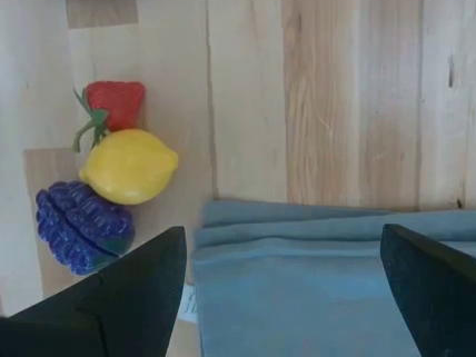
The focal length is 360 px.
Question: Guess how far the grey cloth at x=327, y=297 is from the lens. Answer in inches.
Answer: Around 8.6 inches

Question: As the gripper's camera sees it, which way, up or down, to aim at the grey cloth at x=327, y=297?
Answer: Down

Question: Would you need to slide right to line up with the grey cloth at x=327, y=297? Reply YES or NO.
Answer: YES

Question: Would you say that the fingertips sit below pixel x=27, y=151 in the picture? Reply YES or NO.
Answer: YES

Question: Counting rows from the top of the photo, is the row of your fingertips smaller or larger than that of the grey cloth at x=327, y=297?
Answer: Smaller

